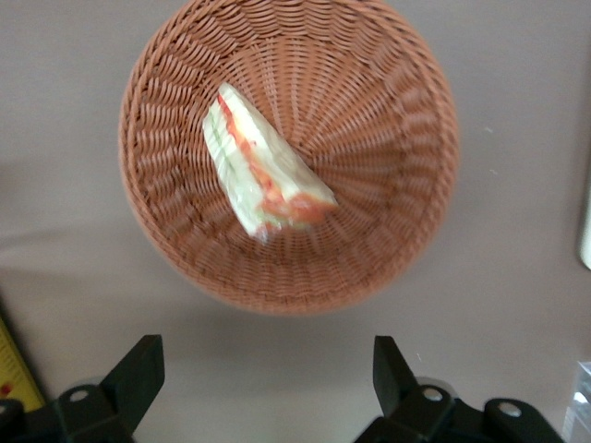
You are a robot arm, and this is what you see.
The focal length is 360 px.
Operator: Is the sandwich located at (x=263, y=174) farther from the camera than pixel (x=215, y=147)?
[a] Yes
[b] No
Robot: b
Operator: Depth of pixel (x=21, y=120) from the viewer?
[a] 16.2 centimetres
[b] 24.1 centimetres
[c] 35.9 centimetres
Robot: c
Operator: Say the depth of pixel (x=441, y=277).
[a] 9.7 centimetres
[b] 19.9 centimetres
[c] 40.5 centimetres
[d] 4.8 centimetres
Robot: c
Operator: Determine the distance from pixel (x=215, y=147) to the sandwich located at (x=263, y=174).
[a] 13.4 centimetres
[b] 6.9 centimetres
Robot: b
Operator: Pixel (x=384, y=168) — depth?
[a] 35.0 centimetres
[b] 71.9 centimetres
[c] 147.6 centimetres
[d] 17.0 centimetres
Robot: a
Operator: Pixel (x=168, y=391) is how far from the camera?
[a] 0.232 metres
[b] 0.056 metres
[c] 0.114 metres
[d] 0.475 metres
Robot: d
